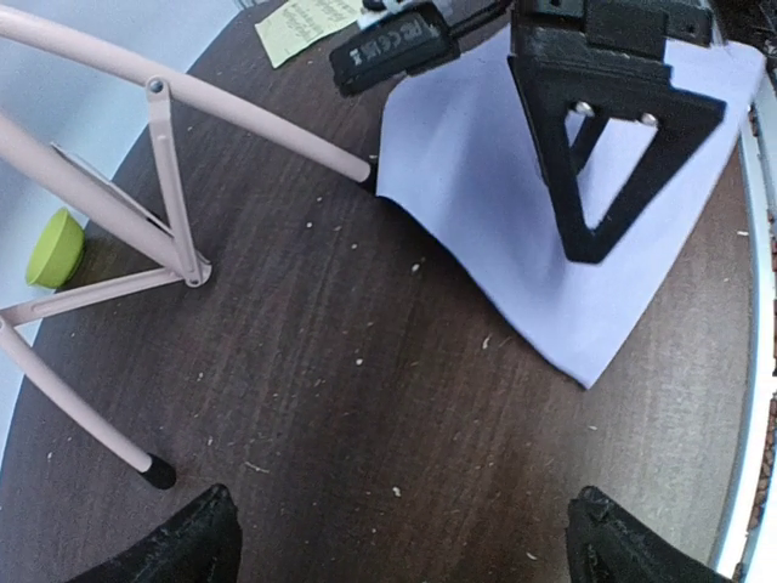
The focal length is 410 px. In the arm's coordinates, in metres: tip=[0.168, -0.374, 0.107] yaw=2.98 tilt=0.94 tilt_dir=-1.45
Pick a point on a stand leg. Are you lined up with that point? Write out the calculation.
Stand leg: pixel (158, 473)
Going straight down, the gripper lands at: (475, 504)
Offset right in the picture ≈ -0.199 m
Offset up in the picture ≈ 0.004 m
Picture right, in the arm's axes = (cos(yaw), sin(yaw)) = (cos(2.98), sin(2.98)) = (-0.987, 0.161)
Picture up, in the arm's axes = (-sin(yaw), cos(yaw)) = (-0.161, -0.987)
Move = offset right × picture right + offset up × picture up = -0.199 × (-0.987, 0.161) + 0.004 × (-0.161, -0.987) = (0.196, -0.036) m
Target = tip + move = (0.168, -0.374) + (0.196, -0.036) = (0.364, -0.410) m
Distance to move = √(0.196² + (-0.036)²) = 0.199 m
Lined up (within 0.02 m)? 0.199 ≥ 0.02, so no
